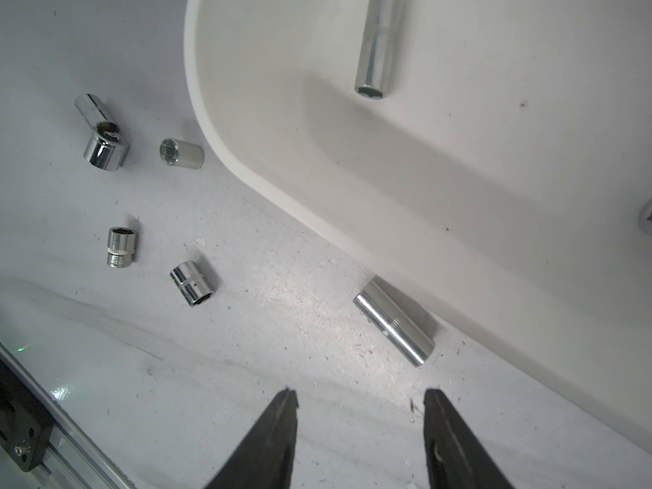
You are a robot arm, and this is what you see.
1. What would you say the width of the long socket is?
1.6 cm
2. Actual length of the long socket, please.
5.0 cm
